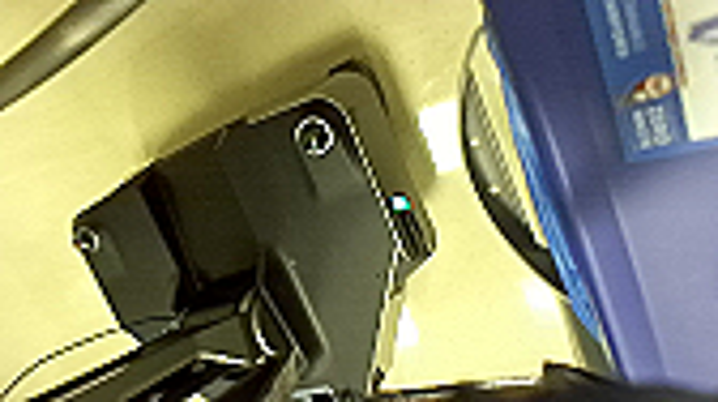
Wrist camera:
Taking depth into account, pixel [130, 57] and the blue panel at [630, 181] are 40.3 inches apart.
Taking depth into account, pixel [160, 83] and pixel [651, 310] are 38.8 inches apart.
Taking depth into account, pixel [690, 117] and pixel [621, 130] are 0.7 inches apart.
Taking depth into account, pixel [681, 190] and pixel [694, 83] are 1.5 inches apart.
Measured from the camera, the blue panel at [630, 181] is 5.5 inches away.
Pixel [160, 83] has a depth from the camera of 35.1 inches.
The picture puts pixel [130, 57] at a depth of 34.9 inches.
